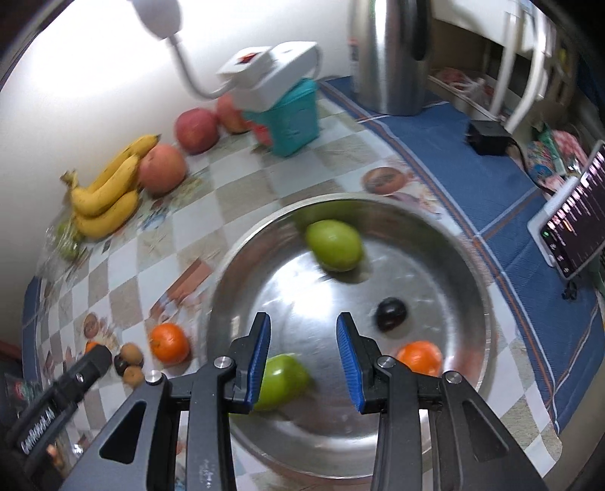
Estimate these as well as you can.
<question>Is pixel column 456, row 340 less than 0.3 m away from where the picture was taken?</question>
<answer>Yes.</answer>
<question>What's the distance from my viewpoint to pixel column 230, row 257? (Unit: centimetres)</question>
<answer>Around 18.8 cm.</answer>
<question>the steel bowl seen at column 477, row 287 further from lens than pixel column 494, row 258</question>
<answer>No.</answer>
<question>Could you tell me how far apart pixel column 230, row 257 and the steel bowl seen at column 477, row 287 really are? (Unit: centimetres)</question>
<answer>Around 20.5 cm.</answer>
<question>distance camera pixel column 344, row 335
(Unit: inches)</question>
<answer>Around 3.9 in.</answer>
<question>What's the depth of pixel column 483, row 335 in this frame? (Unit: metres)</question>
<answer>Around 0.130 m.</answer>
